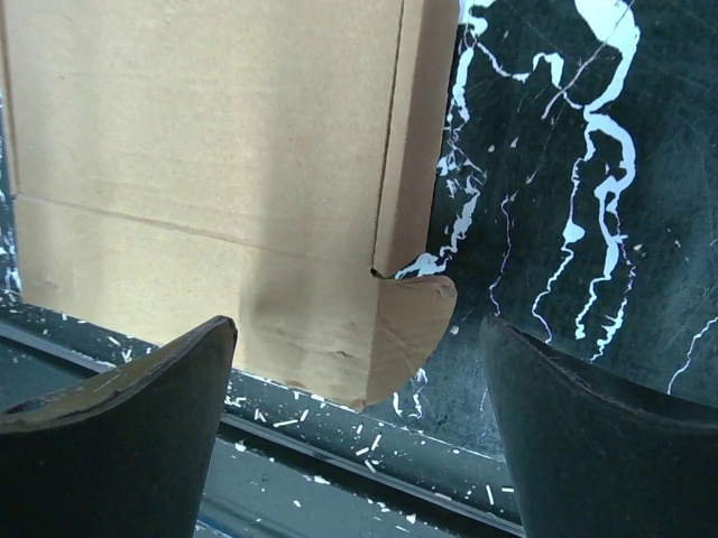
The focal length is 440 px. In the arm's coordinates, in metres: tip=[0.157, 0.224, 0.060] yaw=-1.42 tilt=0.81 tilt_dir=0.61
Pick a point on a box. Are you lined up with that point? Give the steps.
Box: pixel (226, 157)
Spot straight below the gripper: (358, 330)
Error right in the picture ≈ -0.044 m
Error up in the picture ≈ 0.058 m
Picture right, in the arm's axes = (cos(yaw), sin(yaw)) = (cos(-1.42), sin(-1.42)) = (0.150, -0.989)
Picture up, in the arm's axes = (-sin(yaw), cos(yaw)) = (0.989, 0.150)
Move = error right · picture right + error up · picture up = -0.044 · (0.150, -0.989) + 0.058 · (0.989, 0.150) = (0.051, 0.052) m
Goal = tip + move = (0.157, 0.224) + (0.051, 0.052) = (0.208, 0.276) m
Distance to move = √(0.051² + 0.052²) = 0.073 m
Lined up (within 0.02 m)? 0.073 ≥ 0.02, so no
